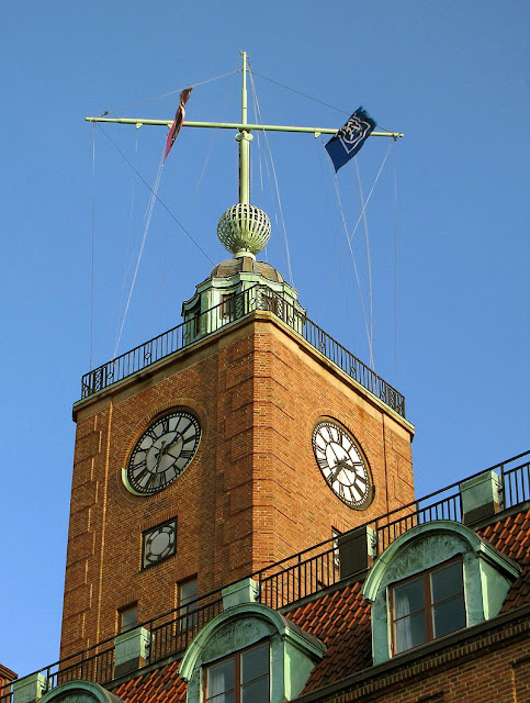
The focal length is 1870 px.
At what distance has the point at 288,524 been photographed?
43.0 m

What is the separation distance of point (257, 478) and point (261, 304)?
5.95 metres

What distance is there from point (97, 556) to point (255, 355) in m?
6.22

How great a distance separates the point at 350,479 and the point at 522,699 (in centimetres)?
1984

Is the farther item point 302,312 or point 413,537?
point 302,312

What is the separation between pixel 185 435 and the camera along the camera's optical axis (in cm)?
4594

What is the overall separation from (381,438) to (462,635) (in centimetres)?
2048

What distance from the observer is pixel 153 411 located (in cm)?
4694

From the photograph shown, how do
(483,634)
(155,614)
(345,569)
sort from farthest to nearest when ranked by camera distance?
(155,614)
(345,569)
(483,634)

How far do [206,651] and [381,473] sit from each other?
54.2 feet

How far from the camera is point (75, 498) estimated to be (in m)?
47.2

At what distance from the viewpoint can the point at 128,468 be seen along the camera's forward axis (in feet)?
153

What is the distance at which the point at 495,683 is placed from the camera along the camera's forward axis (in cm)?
2692

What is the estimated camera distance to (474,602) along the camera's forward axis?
28.0 m

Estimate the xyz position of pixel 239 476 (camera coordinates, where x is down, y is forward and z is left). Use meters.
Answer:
(2.91, 43.69, 0.59)

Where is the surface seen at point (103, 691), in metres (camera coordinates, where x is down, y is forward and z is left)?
(5.92, 32.59, 2.81)

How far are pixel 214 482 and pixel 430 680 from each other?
16.9 m

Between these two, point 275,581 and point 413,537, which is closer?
point 413,537

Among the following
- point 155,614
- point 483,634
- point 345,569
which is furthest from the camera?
point 155,614

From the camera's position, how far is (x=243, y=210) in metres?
52.4

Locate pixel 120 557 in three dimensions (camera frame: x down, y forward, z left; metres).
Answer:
(4.95, 44.97, 3.49)

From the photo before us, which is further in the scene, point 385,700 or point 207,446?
point 207,446

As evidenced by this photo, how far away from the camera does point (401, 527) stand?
43.1 metres
